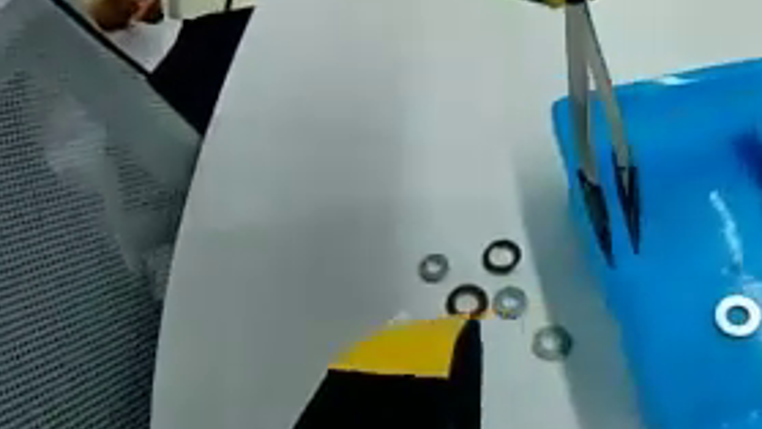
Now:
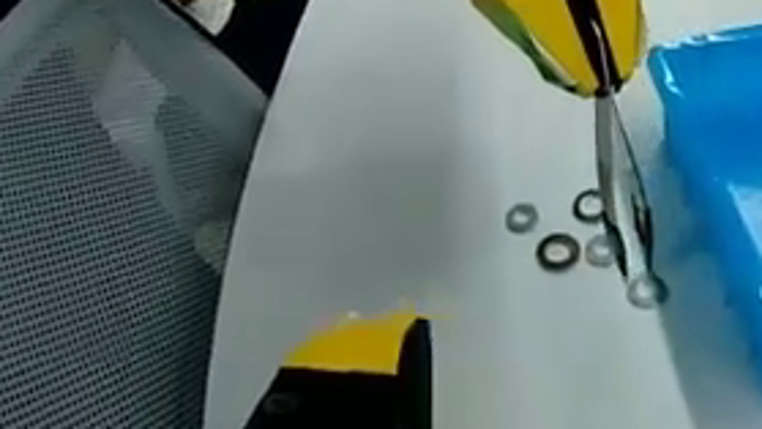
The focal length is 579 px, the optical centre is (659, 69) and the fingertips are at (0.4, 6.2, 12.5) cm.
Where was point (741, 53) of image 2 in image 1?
[659, 102]
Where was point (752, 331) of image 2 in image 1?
[652, 386]
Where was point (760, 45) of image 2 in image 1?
[678, 94]
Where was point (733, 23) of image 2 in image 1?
[652, 73]
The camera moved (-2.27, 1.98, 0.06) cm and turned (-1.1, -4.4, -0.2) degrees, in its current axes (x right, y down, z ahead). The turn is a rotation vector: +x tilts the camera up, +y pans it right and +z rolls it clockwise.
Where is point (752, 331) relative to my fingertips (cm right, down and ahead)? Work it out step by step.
Same point in image 1: (652, 386)
Lens distortion: too large to triangulate
Estimated depth ~ 19.3 cm
Right of the camera ~ 3.4 cm
Down from the camera ~ 9.5 cm
Offset = (right, down, depth) - fingertips = (3.4, 9.5, 19.3) - (0.4, 6.2, 12.5) = (3.0, 3.3, 6.8) cm
Between the fingers? no
